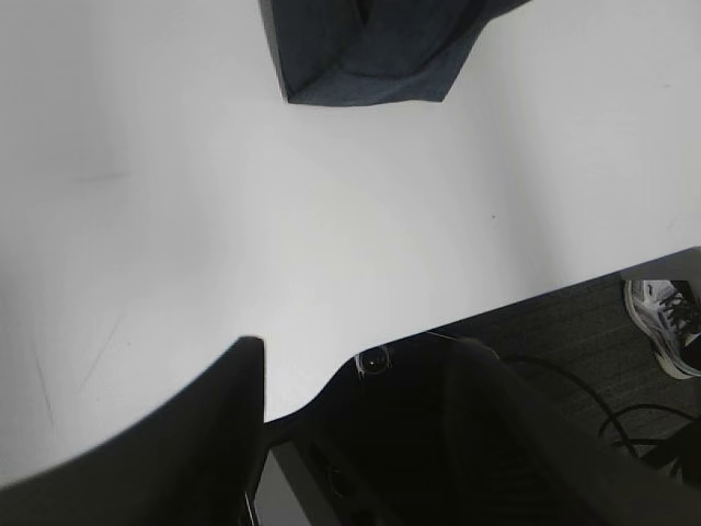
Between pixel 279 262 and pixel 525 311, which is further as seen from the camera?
pixel 525 311

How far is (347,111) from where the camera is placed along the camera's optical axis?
40.3 centimetres

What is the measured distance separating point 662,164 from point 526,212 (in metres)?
0.133

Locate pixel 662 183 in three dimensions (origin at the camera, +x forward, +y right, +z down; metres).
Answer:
(0.457, 0.262, -0.052)

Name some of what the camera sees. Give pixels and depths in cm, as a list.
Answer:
- shoe [663,322]: 120.0 cm

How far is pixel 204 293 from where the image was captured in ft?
1.196

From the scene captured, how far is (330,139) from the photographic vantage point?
397 millimetres

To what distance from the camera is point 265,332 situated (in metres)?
0.373

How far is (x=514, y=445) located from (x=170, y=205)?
32.5 cm

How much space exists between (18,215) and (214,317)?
0.136m

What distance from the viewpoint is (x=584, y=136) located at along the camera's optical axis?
44.6cm

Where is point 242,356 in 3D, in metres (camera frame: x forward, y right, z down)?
(0.105, -0.021, 0.022)

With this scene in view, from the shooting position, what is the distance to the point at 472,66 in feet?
1.423

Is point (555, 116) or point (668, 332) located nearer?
point (555, 116)

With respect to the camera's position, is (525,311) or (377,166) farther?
(525,311)

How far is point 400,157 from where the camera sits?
41.0 centimetres

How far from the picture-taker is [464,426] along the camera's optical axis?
0.342 feet

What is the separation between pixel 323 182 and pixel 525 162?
16.6 centimetres
